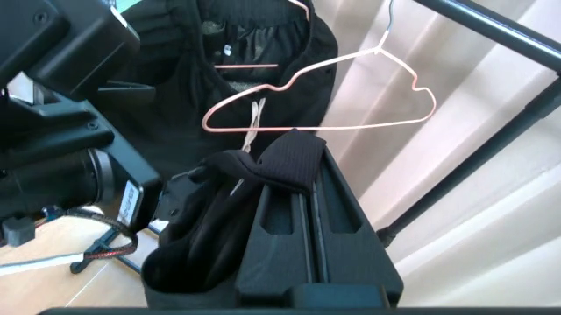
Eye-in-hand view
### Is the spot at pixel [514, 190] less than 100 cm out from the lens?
Yes.

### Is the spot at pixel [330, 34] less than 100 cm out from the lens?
Yes.

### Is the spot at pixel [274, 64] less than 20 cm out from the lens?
No.

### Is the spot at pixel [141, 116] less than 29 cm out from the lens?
No.

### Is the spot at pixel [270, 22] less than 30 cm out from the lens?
No.

